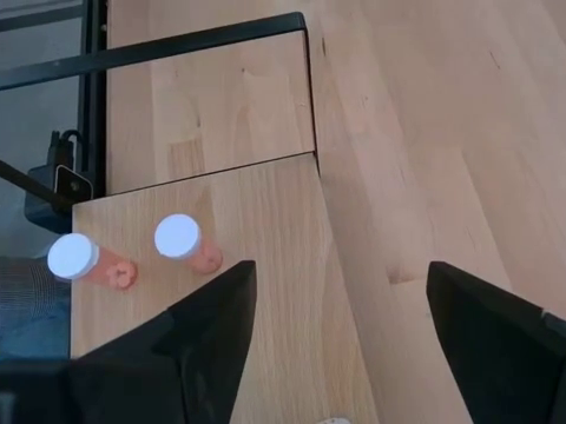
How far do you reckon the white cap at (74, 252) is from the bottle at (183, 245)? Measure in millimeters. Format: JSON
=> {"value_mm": 65}
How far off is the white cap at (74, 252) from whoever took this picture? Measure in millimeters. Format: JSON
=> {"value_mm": 222}
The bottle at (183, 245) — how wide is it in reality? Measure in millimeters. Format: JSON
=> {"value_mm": 21}
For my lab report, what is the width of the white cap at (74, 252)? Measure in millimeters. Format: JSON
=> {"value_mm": 27}
